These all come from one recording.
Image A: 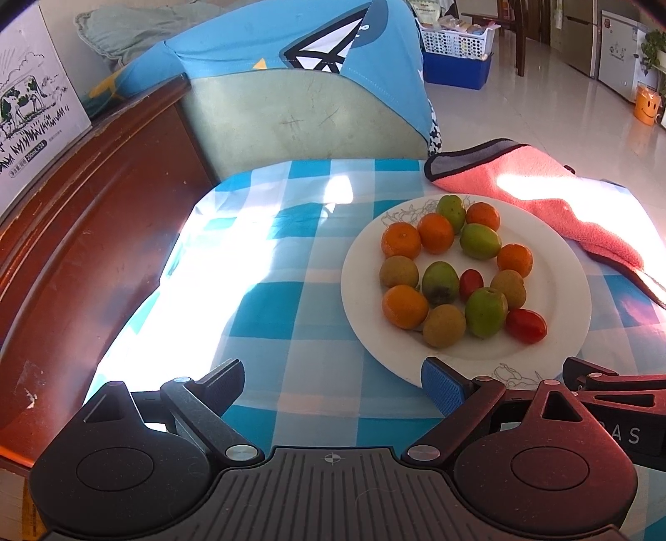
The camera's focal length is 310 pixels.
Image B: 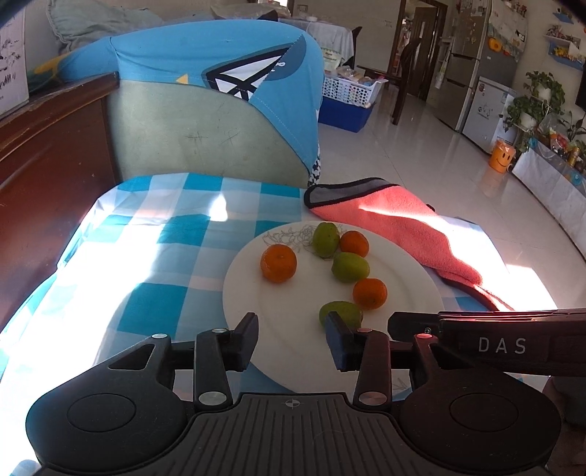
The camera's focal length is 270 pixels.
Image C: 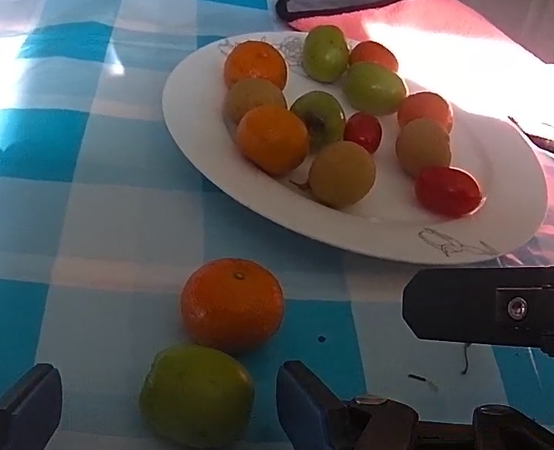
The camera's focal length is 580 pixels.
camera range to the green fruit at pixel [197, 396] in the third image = 6.1 inches
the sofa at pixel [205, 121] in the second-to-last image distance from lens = 12.9 inches
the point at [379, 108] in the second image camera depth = 89.8 inches
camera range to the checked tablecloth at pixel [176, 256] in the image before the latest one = 10.4 inches
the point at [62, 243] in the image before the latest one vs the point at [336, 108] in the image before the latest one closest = The point at [62, 243] in the image before the latest one
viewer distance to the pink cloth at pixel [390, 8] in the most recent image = 16.0 inches
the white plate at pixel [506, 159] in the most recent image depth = 11.8 inches
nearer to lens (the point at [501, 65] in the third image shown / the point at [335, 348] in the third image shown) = The point at [335, 348] in the third image shown
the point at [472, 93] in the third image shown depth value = 14.1 inches
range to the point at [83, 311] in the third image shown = 7.4 inches
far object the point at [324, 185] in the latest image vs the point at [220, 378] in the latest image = The point at [324, 185] in the latest image
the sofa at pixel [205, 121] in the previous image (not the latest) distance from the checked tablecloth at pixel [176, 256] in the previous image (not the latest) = 7.6 inches
